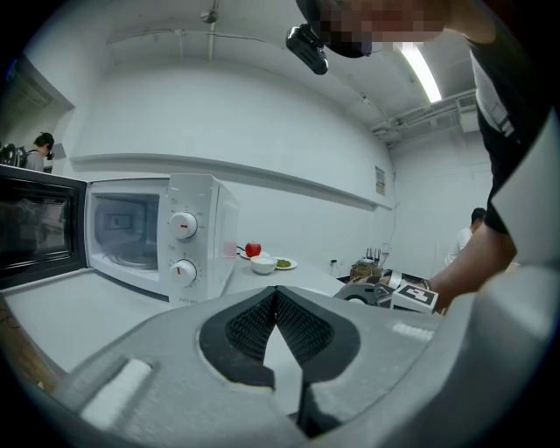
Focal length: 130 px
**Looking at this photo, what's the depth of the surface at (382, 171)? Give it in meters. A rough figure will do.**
2.39

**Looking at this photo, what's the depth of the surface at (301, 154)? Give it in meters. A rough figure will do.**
1.56

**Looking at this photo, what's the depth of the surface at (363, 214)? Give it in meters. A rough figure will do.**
2.30

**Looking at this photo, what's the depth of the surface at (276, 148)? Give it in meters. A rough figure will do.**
1.43

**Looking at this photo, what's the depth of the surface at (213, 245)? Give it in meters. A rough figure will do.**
0.21

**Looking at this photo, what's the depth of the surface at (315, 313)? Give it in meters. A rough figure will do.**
0.06

